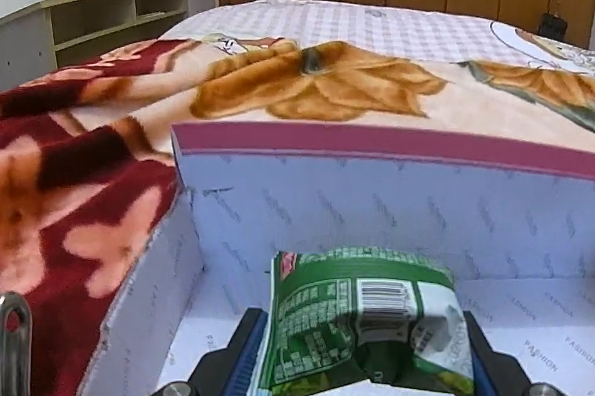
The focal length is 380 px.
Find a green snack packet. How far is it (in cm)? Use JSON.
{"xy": [352, 314], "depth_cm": 9.2}
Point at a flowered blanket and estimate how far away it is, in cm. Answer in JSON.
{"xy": [43, 190], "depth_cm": 22.2}
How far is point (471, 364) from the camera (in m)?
0.093
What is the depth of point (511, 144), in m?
0.163
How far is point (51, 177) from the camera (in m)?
0.229
